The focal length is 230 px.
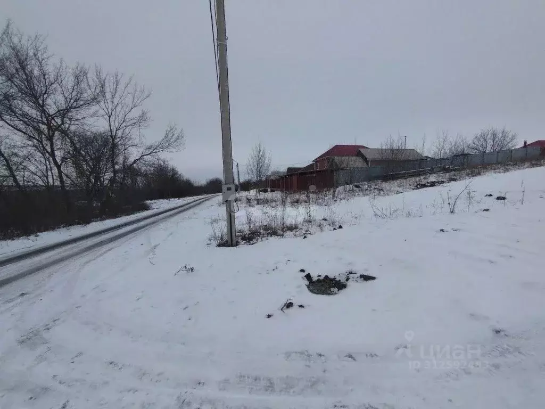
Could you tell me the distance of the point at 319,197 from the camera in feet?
50.4

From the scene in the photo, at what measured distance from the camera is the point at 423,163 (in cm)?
2908

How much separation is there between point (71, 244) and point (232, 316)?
8.19 m

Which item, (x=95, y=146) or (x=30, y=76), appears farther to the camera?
(x=95, y=146)

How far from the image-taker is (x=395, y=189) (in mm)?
15445

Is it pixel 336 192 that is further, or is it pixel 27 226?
pixel 336 192

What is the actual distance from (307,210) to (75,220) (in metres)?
13.6

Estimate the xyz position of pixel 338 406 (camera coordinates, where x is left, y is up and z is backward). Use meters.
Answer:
(-0.53, -1.63, -1.89)

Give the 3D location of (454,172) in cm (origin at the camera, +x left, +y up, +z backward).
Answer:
(-1503, 266, -1928)

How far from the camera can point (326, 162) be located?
117 feet

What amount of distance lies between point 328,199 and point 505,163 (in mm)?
17220

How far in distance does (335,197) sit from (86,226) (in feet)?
46.5

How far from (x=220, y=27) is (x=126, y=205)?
21.1m

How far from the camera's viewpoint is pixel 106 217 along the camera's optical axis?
16.3m

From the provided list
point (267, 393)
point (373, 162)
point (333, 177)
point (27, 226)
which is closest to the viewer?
point (267, 393)

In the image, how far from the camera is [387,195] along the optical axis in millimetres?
13188

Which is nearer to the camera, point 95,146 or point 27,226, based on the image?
point 27,226

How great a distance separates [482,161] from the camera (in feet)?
86.5

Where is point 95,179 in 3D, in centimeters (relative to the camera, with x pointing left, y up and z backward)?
(1362, 195, -1794)

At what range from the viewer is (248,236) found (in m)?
6.62

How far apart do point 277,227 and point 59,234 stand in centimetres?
1017

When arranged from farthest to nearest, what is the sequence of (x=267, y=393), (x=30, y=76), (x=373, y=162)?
(x=373, y=162)
(x=30, y=76)
(x=267, y=393)

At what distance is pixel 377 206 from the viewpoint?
10422mm
